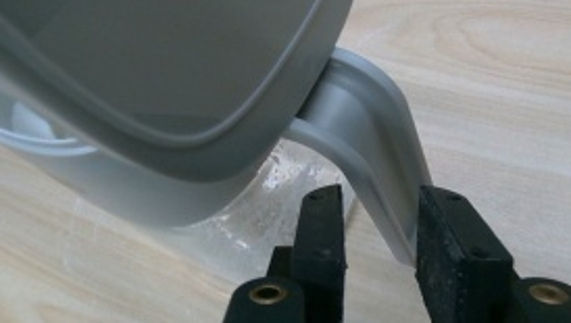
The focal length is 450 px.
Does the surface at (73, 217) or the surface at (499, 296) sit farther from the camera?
surface at (73, 217)
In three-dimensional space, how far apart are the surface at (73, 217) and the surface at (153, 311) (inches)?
3.0
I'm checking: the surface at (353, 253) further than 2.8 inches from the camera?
Yes.
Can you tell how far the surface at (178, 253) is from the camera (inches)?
8.0
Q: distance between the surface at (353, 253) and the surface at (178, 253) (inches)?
3.1
